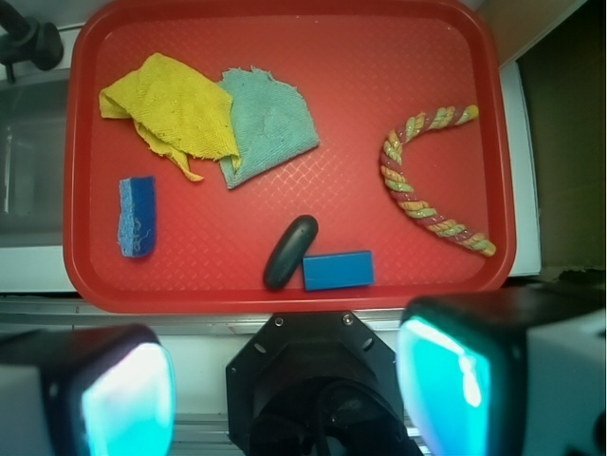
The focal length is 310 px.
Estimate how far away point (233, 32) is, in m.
0.288
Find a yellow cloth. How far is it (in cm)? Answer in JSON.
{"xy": [172, 112], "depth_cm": 26.3}
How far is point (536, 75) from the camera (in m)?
0.274
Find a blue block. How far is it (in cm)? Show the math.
Pixel: (339, 270)
Opposite edges: (304, 274), (373, 268)
Size in the image = √((373 - 304)² + (274 - 268)²) = 69 px
Real size ≈ 5.9 cm
Depth = focal length × real size / size in the image = 310 × 5.9 / 69 = 26.5 cm
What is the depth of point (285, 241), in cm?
26.3
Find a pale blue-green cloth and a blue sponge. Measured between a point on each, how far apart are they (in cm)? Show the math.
Pale blue-green cloth: at (269, 118), depth ≈ 27.6 cm
Blue sponge: at (137, 216), depth ≈ 26.1 cm
Difference in the image plane ≈ 14.2 cm
Depth difference = 27.6 - 26.1 = 1.5 cm
Total distance = √(difference in the image plane² + depth difference²) = √(14.2² + 1.5²) = 14.3 cm
